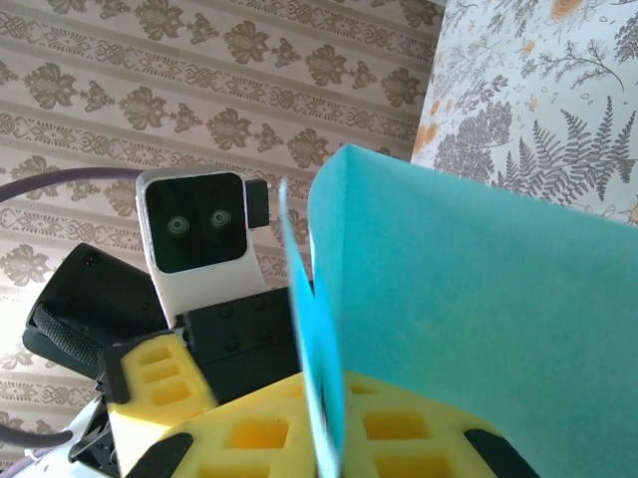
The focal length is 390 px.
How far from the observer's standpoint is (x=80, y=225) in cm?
59.5

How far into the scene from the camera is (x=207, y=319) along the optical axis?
17.1 cm

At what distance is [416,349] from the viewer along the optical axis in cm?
14.6

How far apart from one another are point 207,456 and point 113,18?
70.8 centimetres

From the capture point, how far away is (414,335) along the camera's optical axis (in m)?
0.148

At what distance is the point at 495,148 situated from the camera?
401 mm

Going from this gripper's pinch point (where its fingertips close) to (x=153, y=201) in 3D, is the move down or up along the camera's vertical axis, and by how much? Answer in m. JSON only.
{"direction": "up", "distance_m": 0.051}

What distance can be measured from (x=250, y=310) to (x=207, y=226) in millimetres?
43

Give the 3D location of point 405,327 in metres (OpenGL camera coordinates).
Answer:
(0.032, -0.034, -0.148)

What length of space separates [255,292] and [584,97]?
29.5 cm

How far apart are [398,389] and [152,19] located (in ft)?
2.270

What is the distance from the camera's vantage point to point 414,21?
26.26 inches

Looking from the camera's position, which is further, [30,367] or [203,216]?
[30,367]

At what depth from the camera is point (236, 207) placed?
178mm

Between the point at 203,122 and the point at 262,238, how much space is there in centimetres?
21.0

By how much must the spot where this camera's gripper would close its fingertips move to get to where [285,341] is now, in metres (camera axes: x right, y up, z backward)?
(-0.019, -0.014, -0.095)

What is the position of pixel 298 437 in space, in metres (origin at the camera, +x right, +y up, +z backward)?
(-0.004, -0.032, -0.062)

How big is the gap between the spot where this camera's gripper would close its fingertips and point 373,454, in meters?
0.037

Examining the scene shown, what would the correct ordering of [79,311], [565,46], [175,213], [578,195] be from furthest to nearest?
[565,46], [578,195], [79,311], [175,213]

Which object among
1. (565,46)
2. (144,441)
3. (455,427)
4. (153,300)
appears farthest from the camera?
(565,46)

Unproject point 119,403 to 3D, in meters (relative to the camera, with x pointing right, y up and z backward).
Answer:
(-0.057, -0.046, -0.108)

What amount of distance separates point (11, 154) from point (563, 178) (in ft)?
2.360

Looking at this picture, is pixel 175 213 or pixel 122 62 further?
pixel 122 62

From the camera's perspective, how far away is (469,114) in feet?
1.532

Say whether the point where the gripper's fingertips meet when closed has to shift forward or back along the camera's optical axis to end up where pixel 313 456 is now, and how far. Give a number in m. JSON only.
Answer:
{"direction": "back", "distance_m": 0.037}

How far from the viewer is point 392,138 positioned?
686 mm

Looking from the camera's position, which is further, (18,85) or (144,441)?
(18,85)
